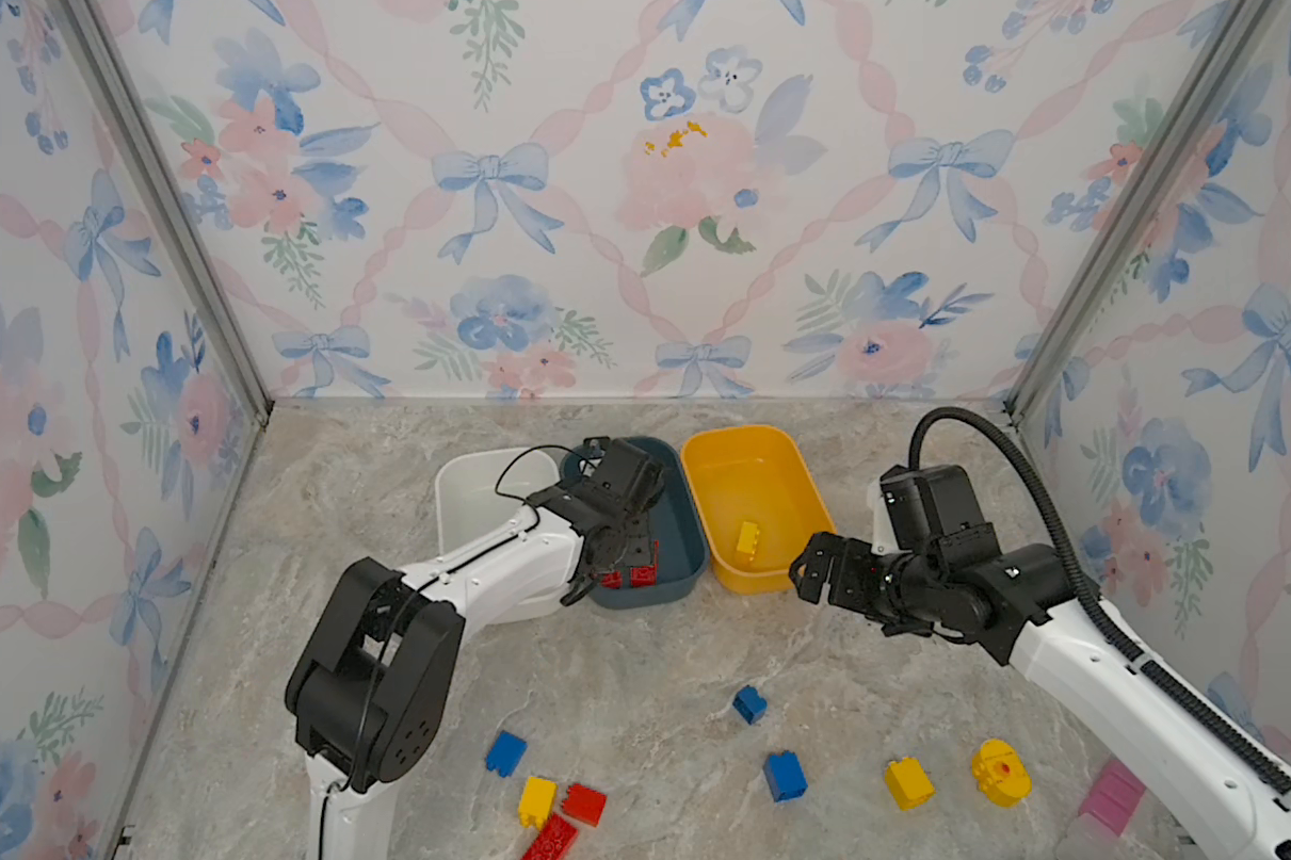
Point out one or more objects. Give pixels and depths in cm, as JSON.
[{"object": "small blue lego brick", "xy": [747, 700], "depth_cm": 89.8}, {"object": "yellow lego duck piece", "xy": [994, 762], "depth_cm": 85.3}, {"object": "yellow lego brick", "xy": [908, 779], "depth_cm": 84.6}, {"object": "blue lego brick", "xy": [784, 776], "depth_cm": 85.3}]
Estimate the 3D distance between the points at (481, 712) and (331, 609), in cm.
42.2
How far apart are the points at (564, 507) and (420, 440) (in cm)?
53.5
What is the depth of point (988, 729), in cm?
91.0
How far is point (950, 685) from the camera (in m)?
0.944
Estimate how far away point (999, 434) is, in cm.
59.1
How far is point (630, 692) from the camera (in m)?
0.939
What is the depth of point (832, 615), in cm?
100.5
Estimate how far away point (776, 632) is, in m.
0.991
